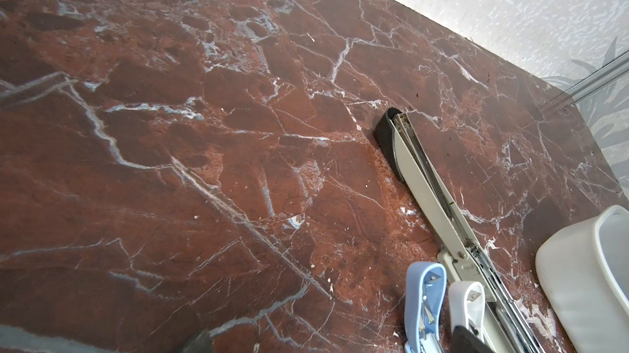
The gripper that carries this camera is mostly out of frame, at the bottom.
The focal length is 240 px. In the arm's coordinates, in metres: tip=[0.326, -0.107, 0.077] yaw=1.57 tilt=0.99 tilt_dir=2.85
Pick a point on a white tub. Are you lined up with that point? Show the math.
White tub: pixel (605, 273)
Spot straight below the gripper: (283, 339)
Error right in the image ≈ 0.276 m
Error up in the image ≈ 0.045 m
Image right, in the arm's axes = (cos(yaw), sin(yaw)) = (cos(1.57), sin(1.57)) = (0.001, 1.000)
Image up, in the arm's axes = (-sin(yaw), cos(yaw)) = (-1.000, 0.001)
Move = error right × image right + error up × image up = 0.276 × (0.001, 1.000) + 0.045 × (-1.000, 0.001) = (-0.045, 0.276) m
Target = tip + move = (0.326, -0.107) + (-0.045, 0.276) = (0.281, 0.169) m
Length of the move = √((-0.045)² + 0.276²) = 0.280 m
Lined up (within 0.02 m)? 0.280 ≥ 0.02, so no
